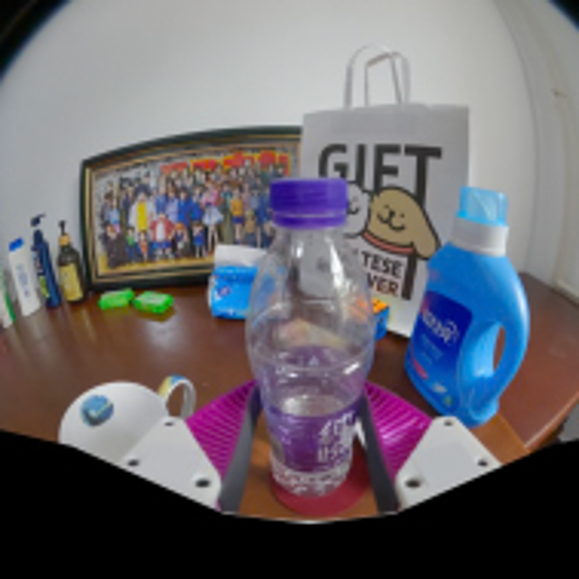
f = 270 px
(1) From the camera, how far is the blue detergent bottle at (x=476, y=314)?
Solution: about 19 cm
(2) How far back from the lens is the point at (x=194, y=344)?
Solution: about 39 cm
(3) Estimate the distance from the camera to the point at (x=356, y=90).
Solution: about 52 cm
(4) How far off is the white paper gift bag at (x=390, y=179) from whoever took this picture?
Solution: about 33 cm
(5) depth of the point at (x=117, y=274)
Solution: about 56 cm
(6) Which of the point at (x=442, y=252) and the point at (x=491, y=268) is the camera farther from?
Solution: the point at (x=442, y=252)
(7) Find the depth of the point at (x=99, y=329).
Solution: about 41 cm
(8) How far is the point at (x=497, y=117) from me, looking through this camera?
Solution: about 55 cm
